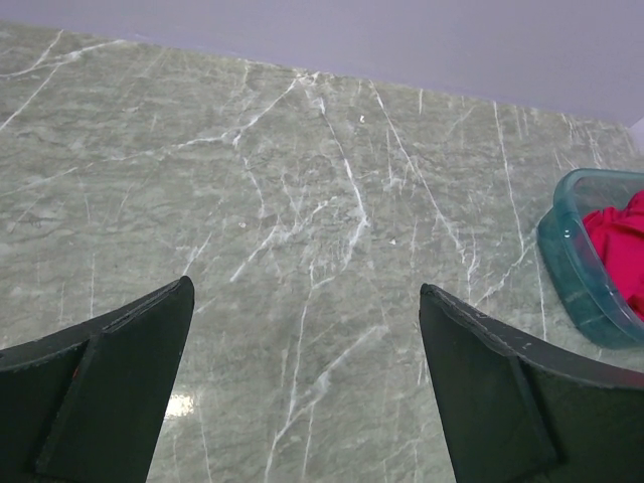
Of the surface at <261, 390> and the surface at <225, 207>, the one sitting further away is the surface at <225, 207>.
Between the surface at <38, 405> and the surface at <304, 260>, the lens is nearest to the surface at <38, 405>.
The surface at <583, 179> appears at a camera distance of 51.3 cm.
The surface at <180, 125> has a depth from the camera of 46.1 cm.
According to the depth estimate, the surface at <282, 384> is 35.5 cm from the camera.
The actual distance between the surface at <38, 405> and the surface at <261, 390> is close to 29.5 cm.
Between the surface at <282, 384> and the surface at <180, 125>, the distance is 31.5 cm.
